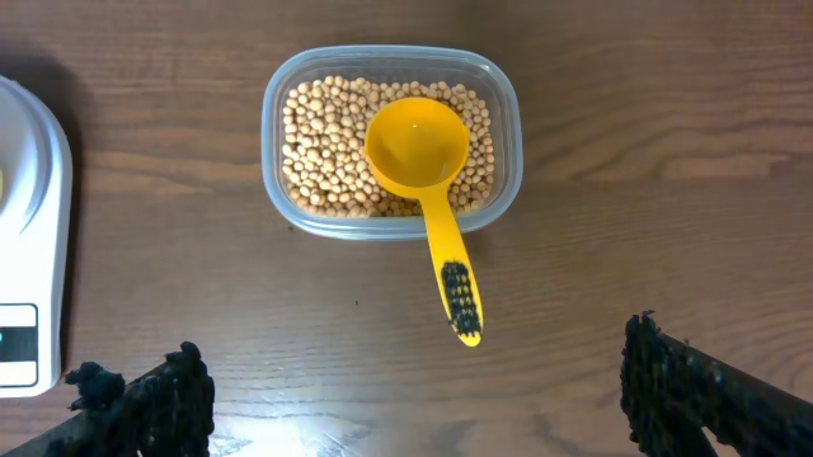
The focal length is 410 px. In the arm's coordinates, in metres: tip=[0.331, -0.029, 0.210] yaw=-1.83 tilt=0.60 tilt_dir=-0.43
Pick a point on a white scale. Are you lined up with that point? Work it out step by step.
White scale: at (34, 152)
Going straight down, the gripper lands at: (371, 318)
Gap right in the image ~ -0.222 m
Gap up in the image ~ 0.109 m
Image right, in the arm's axes = (cos(yaw), sin(yaw)) = (cos(-1.83), sin(-1.83)) = (-0.256, -0.967)
Image up, in the arm's axes = (-sin(yaw), cos(yaw)) = (0.967, -0.256)
Move = gap right * image right + gap up * image up = -0.222 * (-0.256, -0.967) + 0.109 * (0.967, -0.256) = (0.162, 0.187) m
Target = tip + move = (0.331, -0.029) + (0.162, 0.187) = (0.493, 0.158) m
Distance to move = sqrt(0.162**2 + 0.187**2) = 0.247 m
Lined up (within 0.02 m)? 0.247 >= 0.02, so no
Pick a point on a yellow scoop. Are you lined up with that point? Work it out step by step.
Yellow scoop: at (416, 147)
Going straight down, the gripper lands at: (371, 318)
Gap right in the image ~ 0.026 m
Gap up in the image ~ 0.114 m
Image right, in the arm's axes = (cos(yaw), sin(yaw)) = (cos(-1.83), sin(-1.83)) = (-0.256, -0.967)
Image up, in the arm's axes = (-sin(yaw), cos(yaw)) = (0.967, -0.256)
Move = gap right * image right + gap up * image up = 0.026 * (-0.256, -0.967) + 0.114 * (0.967, -0.256) = (0.104, -0.054) m
Target = tip + move = (0.331, -0.029) + (0.104, -0.054) = (0.435, -0.083) m
Distance to move = sqrt(0.104**2 + (-0.054)**2) = 0.117 m
Lined up (within 0.02 m)? 0.117 >= 0.02, so no
